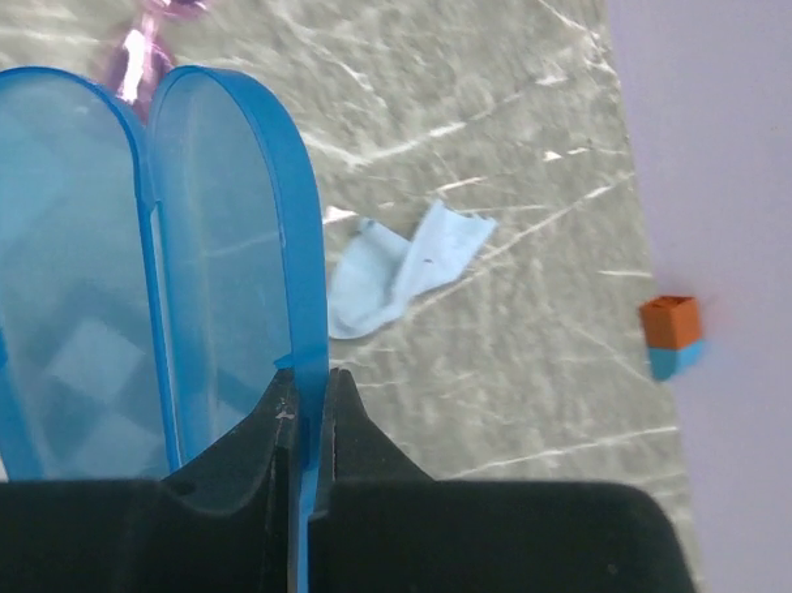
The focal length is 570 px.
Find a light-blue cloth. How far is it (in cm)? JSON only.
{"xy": [389, 267], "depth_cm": 38.2}
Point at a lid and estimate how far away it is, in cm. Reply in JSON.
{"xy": [136, 233], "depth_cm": 19.0}
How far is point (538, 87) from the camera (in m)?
0.440
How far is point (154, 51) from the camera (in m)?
0.323
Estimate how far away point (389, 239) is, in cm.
37.3
